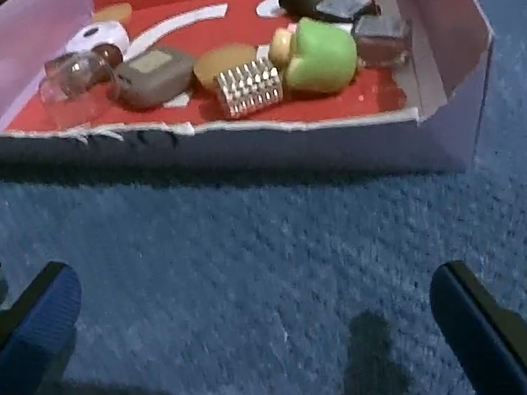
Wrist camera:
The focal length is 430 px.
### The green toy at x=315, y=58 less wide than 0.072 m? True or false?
true

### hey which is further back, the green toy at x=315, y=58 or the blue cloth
the green toy

